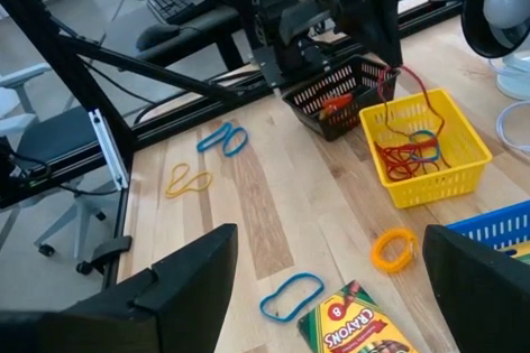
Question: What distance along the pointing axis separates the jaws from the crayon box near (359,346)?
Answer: Approx. 0.150 meters.

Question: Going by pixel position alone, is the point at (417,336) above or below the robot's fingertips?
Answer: The point at (417,336) appears below the robot's fingertips in the shot.

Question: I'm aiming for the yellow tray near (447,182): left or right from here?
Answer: From what I can see, right.

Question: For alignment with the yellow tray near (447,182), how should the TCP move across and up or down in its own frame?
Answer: The alignment correction needed for the yellow tray near (447,182) in the end effector's frame is 0.152 meters right and 0.089 meters down.

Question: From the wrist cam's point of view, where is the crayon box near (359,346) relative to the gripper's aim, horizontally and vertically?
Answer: Needs 0.045 meters right and 0.197 meters down to point at the crayon box near (359,346).

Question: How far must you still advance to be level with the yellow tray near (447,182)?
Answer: Something like 0.270 meters.

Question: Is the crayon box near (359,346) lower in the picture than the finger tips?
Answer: Yes.

